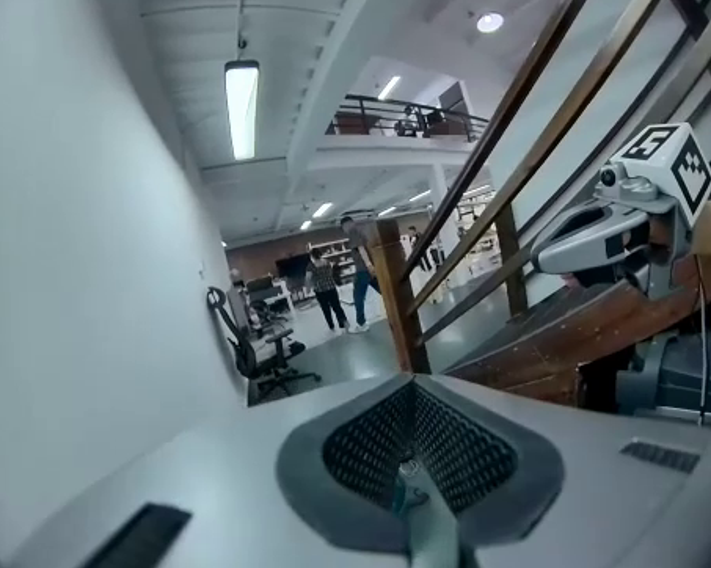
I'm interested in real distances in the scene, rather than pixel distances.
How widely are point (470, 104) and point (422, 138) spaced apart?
2289 millimetres

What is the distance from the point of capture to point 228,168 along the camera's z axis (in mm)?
2723

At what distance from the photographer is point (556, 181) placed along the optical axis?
4.238ft

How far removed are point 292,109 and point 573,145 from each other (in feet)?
7.923

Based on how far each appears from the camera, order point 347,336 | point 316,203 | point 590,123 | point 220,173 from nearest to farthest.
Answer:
1. point 590,123
2. point 220,173
3. point 347,336
4. point 316,203

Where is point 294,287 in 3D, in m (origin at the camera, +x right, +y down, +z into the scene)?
(-1.453, 0.100, 5.734)

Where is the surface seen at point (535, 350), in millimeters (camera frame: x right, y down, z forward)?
(717, 293, 776)

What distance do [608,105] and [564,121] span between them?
146.4 centimetres

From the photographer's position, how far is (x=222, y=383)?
1.603 m

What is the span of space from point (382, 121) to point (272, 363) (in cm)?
396.5

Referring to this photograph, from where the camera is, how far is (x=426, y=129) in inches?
153.84

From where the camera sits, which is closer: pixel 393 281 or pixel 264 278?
pixel 393 281

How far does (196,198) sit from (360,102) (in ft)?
9.288

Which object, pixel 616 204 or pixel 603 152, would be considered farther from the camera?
pixel 603 152

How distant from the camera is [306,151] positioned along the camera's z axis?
2452 mm

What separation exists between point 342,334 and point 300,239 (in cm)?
328.8

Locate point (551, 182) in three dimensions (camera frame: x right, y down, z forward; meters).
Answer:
(1.491, -0.786, 1.332)

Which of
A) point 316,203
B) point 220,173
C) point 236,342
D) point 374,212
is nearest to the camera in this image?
point 236,342

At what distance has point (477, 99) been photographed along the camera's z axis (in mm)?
4117

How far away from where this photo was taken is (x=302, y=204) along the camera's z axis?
477.4 cm

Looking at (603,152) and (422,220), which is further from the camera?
(422,220)

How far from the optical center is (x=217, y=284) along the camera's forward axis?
2.473m

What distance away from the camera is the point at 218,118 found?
1752 millimetres
